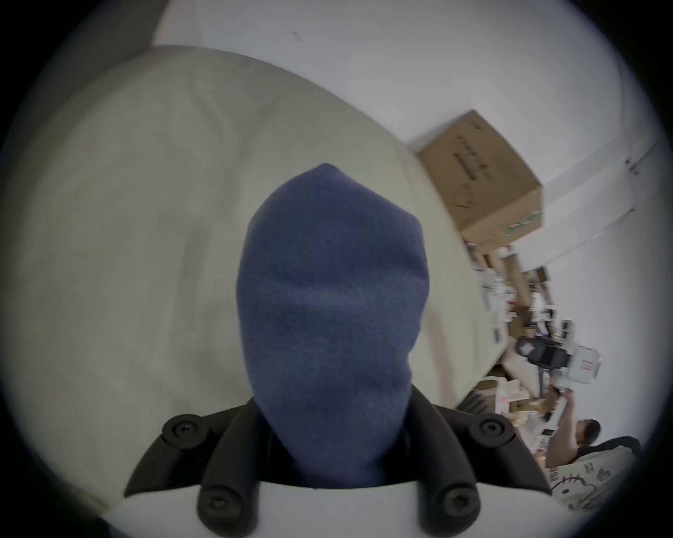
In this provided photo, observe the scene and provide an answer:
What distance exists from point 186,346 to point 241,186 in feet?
0.685

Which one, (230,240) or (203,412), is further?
(230,240)

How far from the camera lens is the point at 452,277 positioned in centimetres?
54.6

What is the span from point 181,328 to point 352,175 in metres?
0.426

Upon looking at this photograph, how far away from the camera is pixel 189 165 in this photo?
0.197 m

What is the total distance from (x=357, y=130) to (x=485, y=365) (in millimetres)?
950

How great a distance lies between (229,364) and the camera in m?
0.157

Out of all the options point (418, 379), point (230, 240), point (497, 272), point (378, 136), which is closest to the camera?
point (230, 240)

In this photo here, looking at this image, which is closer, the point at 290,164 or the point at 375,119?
the point at 290,164

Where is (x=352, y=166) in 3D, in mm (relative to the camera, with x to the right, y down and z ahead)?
(39, -252, 442)

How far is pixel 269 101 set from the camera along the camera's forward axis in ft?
1.209

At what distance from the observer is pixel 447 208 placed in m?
0.893

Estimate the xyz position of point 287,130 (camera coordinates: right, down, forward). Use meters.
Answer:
(-0.107, -0.301, 0.353)

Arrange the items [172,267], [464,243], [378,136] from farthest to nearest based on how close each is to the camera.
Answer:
[464,243] > [378,136] > [172,267]

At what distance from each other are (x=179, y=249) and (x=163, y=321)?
0.076 meters

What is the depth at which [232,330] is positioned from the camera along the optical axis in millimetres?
172

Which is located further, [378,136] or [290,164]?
[378,136]

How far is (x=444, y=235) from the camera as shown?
657 millimetres

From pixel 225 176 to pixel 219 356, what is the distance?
0.227 metres

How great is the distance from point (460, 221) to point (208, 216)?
3.261 ft

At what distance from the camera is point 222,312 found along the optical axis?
0.567 feet

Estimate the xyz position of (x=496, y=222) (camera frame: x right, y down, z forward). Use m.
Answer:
(0.747, -0.220, 0.722)

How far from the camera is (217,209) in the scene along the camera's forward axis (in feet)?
0.675
